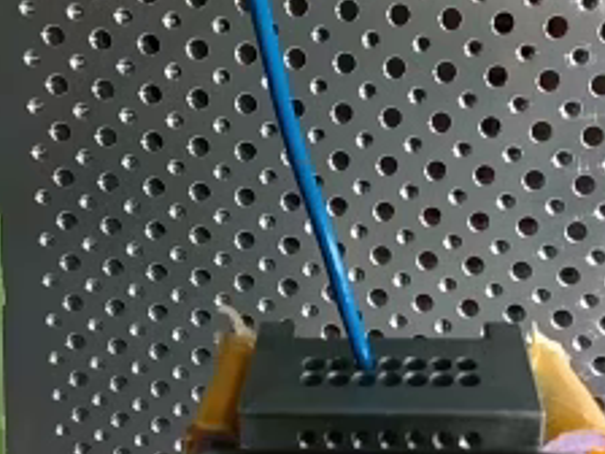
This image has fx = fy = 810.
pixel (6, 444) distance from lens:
42.3 centimeters.
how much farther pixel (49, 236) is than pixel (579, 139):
6.7 centimeters.
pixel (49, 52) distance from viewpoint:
34.8 centimeters.
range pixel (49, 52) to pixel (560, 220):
22.1 centimeters.
